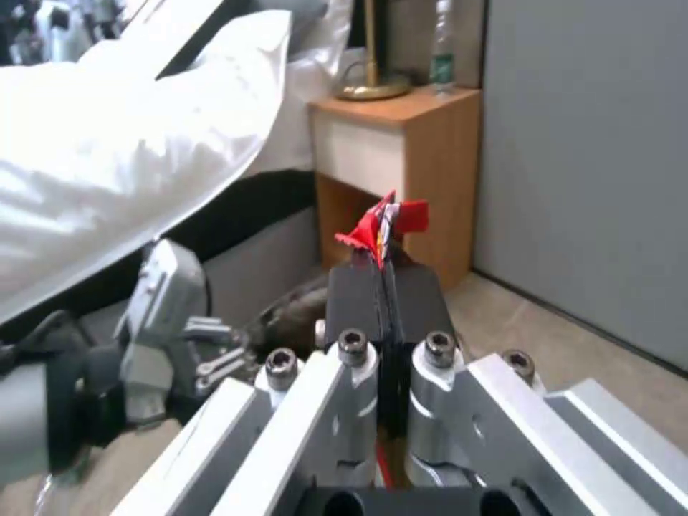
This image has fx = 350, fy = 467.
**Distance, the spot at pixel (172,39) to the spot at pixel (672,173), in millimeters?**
About 1238mm.

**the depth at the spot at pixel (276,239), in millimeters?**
About 1083mm.

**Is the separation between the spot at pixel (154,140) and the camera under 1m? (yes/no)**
Yes.

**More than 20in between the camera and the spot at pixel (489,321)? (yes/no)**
Yes.

